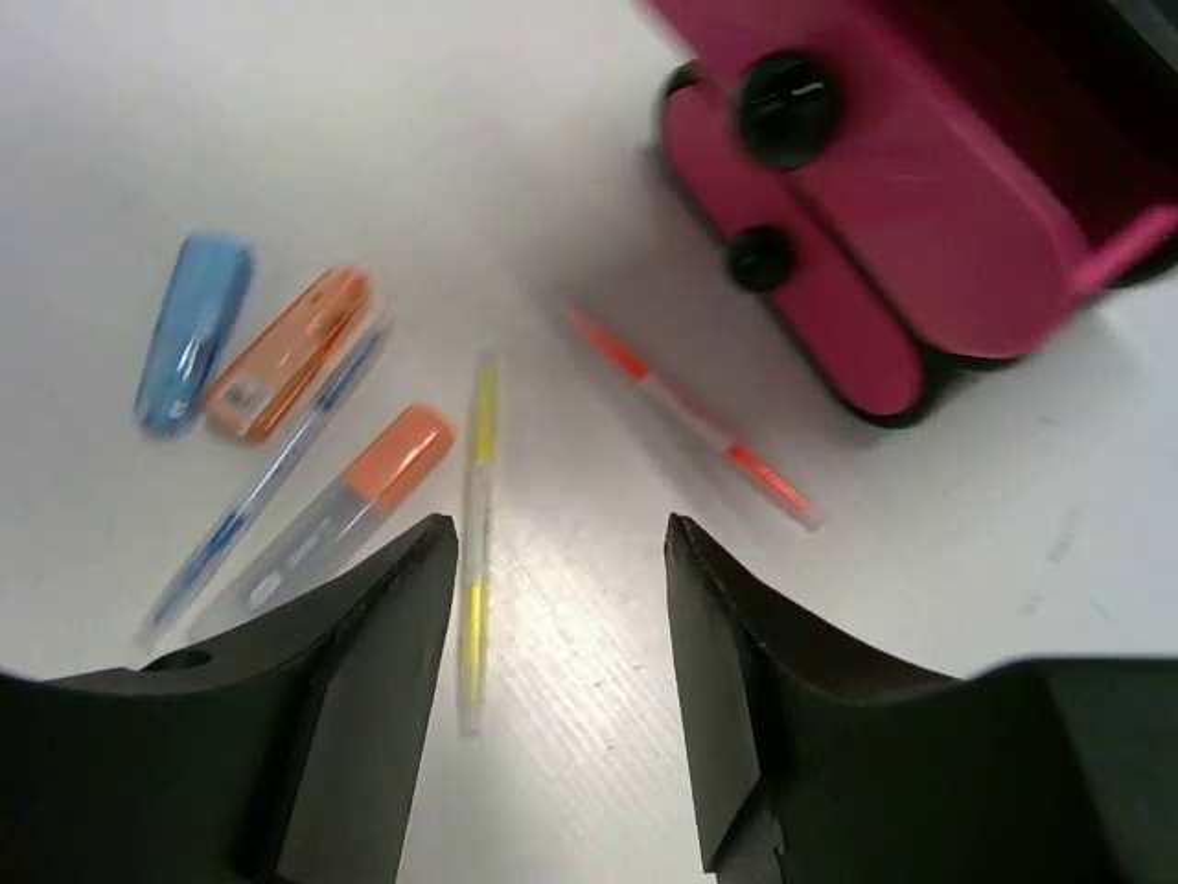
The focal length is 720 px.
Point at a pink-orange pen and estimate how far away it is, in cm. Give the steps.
Location: (602, 341)
Endpoints: (569, 313), (815, 518)
Size in pixels = √((815 − 569)² + (518 − 313)²) = 320 px
True size ≈ 14.4 cm
Distance from the camera = focal length × true size / size in pixels = 720 × 14.4 / 320 = 32.4 cm
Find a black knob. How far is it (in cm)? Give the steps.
Location: (786, 96)
Endpoints: (735, 112), (840, 112)
Size in pixels = 840 − 735 = 105 px
True size ≈ 2.8 cm
Distance from the camera = focal length × true size / size in pixels = 720 × 2.8 / 105 = 19.2 cm
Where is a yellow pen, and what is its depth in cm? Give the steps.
Location: (485, 406)
Endpoints: (469, 734), (484, 354)
Size in pixels = √((484 − 469)² + (734 − 354)²) = 380 px
True size ≈ 15.3 cm
Distance from the camera = focal length × true size / size in pixels = 720 × 15.3 / 380 = 29.0 cm
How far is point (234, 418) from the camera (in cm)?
26.9
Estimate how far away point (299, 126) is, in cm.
33.4
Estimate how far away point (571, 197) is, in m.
0.35
